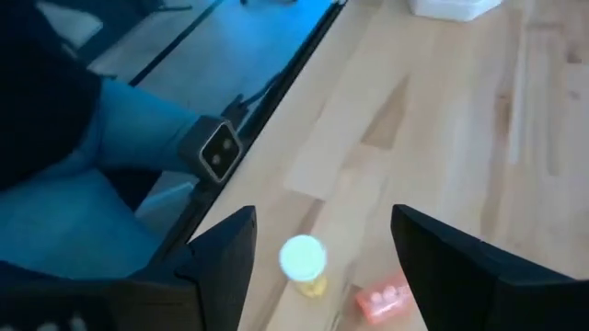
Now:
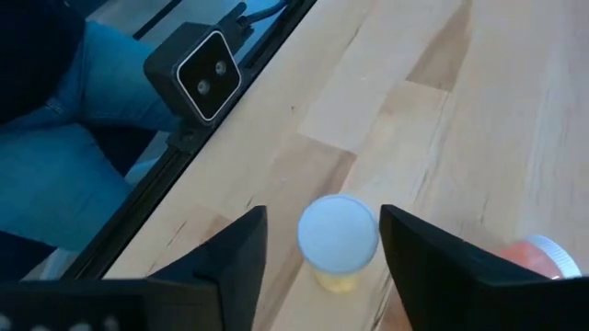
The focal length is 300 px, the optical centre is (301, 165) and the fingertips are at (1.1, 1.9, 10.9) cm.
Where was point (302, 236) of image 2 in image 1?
[282, 260]
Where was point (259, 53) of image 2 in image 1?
[254, 125]
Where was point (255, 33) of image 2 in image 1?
[250, 112]
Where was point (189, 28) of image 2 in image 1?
[205, 120]
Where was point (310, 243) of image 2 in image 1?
[287, 264]
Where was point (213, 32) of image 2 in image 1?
[222, 123]
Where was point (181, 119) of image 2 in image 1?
[200, 180]
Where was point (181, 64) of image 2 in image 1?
[203, 148]
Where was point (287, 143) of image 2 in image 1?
[275, 195]
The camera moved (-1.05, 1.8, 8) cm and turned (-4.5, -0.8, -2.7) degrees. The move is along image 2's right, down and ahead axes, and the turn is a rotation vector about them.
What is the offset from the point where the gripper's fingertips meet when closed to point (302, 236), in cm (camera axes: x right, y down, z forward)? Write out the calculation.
Match in image 1: (282, 260)
Lens distortion: small
With the camera's turn undone = (282, 260) rotated by (4.5, 0.8, 2.7) degrees = (283, 234)
Disparity in x = 283 − 302 = -19 px
Pixels from centre = 283 − 301 = -18 px
Depth = (focal length × move right − pixels from centre × move ahead) ÷ disparity = (300 × (-1.05) − (-18) × 8) ÷ (-19) = (-315 − (-144)) ÷ (-19) = -171 ÷ (-19) = 9.0 cm
Right of the camera = (x − centre x) × depth ÷ focal length = (302 − 301) × 9.0 ÷ 300 = 0.0 cm
Down from the camera = (y − centre y) × depth ÷ focal length = (236 − 165) × 9.0 ÷ 300 = 2.1 cm
From the fingertips = (right, down, depth) − fingertips = (0.0, 2.1, 9.0) − (1.1, 1.9, 10.9) = (-1.1, 0.2, -1.9) cm
Between the fingers? yes
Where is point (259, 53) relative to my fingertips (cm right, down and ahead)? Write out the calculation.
Match in image 1: (254, 125)
Lens distortion: small
With the camera's turn undone = (254, 125) rotated by (4.5, 0.8, 2.7) degrees = (260, 99)
Disparity in y = 99 − 53 = 46 px
Pixels from centre = 99 − 165 = -66 px
Depth = (focal length × move down − pixels from centre × move ahead) ÷ disparity = (300 × 1.8 − (-66) × 8) ÷ 46 = (540 − (-528)) ÷ 46 = 1068 ÷ 46 = 23.2 cm
Right of the camera = (x − centre x) × depth ÷ focal length = (259 − 301) × 23.2 ÷ 300 = -3.2 cm
Down from the camera = (y − centre y) × depth ÷ focal length = (53 − 165) × 23.2 ÷ 300 = -8.7 cm
From the fingertips = (right, down, depth) − fingertips = (-3.2, -8.7, 23.2) − (1.1, 1.9, 10.9) = (-4.3, -10.6, 12.3) cm
Between the fingers? no
